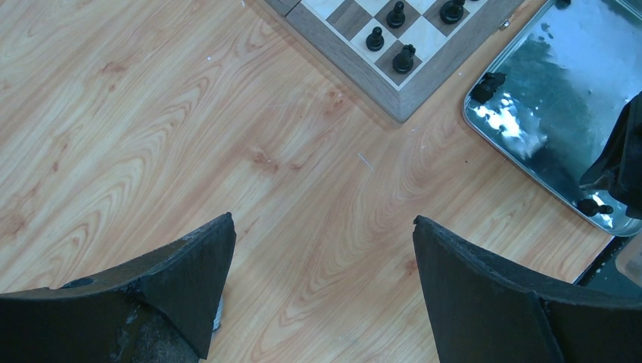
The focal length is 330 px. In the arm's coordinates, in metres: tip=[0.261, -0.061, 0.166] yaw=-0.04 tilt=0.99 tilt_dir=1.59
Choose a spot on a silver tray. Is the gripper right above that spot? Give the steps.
Silver tray: pixel (569, 62)
Spot straight below the gripper: (340, 219)
Offset right in the picture ≈ 0.211 m
Offset up in the picture ≈ 0.146 m
Picture right, in the arm's axes = (cos(yaw), sin(yaw)) = (cos(-0.04), sin(-0.04)) = (0.999, -0.040)
Picture up, in the arm's axes = (-sin(yaw), cos(yaw)) = (0.040, 0.999)
Move = offset right · picture right + offset up · picture up = 0.211 · (0.999, -0.040) + 0.146 · (0.040, 0.999) = (0.217, 0.137) m
Target = tip + move = (0.261, -0.061) + (0.217, 0.137) = (0.478, 0.076) m
Distance to move = √(0.217² + 0.137²) = 0.257 m
Lined up (within 0.02 m)? 0.257 ≥ 0.02, so no
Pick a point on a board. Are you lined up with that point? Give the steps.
Board: pixel (335, 23)
Spot straight below the gripper: (340, 219)
Offset right in the picture ≈ -0.004 m
Offset up in the picture ≈ 0.175 m
Picture right, in the arm's axes = (cos(yaw), sin(yaw)) = (cos(-0.04), sin(-0.04)) = (0.999, -0.040)
Picture up, in the arm's axes = (-sin(yaw), cos(yaw)) = (0.040, 0.999)
Move = offset right · picture right + offset up · picture up = -0.004 · (0.999, -0.040) + 0.175 · (0.040, 0.999) = (0.003, 0.175) m
Target = tip + move = (0.261, -0.061) + (0.003, 0.175) = (0.264, 0.114) m
Distance to move = √(0.003² + 0.175²) = 0.175 m
Lined up (within 0.02 m)? 0.175 ≥ 0.02, so no
